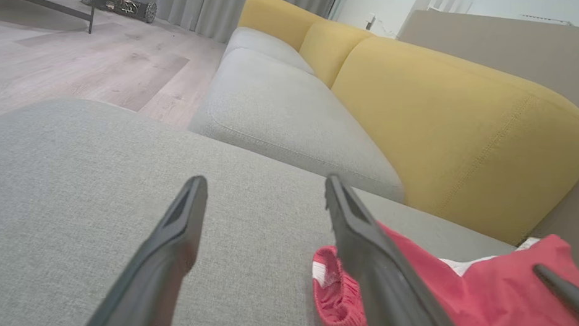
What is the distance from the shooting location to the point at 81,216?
0.821 ft

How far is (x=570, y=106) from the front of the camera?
70.2cm

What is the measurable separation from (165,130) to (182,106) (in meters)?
1.111

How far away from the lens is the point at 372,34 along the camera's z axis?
1.683 meters

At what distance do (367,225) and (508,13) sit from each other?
6.209 feet

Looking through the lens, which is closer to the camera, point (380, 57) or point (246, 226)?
point (246, 226)

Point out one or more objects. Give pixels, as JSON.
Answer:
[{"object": "garment", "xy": [492, 300]}]

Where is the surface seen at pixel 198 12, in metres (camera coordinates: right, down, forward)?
(-1.064, -1.756, 3.398)

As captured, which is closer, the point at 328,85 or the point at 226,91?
the point at 226,91

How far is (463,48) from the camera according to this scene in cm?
132.8

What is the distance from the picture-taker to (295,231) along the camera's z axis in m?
0.353

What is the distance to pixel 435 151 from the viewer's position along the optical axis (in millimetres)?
814

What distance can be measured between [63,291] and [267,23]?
2920 mm

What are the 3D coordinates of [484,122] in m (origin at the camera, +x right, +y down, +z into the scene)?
(0.444, -0.094, 0.717)

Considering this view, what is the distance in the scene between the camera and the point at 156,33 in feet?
8.750

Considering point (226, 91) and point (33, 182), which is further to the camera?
point (226, 91)

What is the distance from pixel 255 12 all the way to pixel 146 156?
276.3cm

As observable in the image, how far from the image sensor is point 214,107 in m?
0.719
